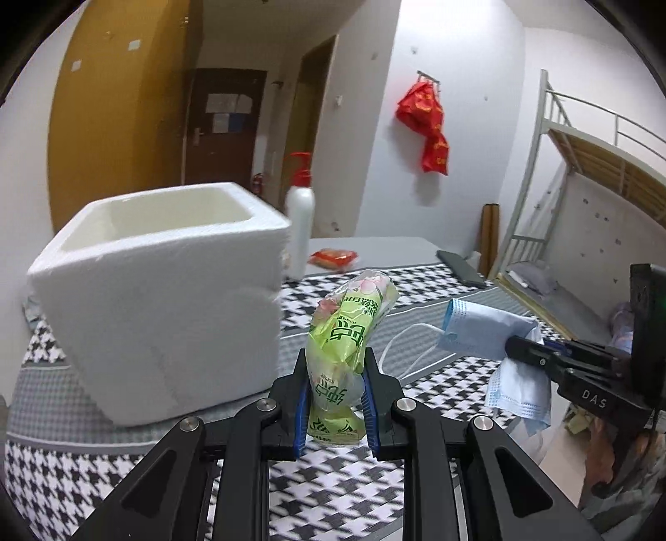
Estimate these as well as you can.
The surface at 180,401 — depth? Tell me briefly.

0.6ft, roughly.

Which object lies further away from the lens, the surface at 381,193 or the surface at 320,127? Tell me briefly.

The surface at 320,127, it's more distant.

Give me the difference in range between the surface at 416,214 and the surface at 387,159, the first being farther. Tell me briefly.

1.1ft farther.

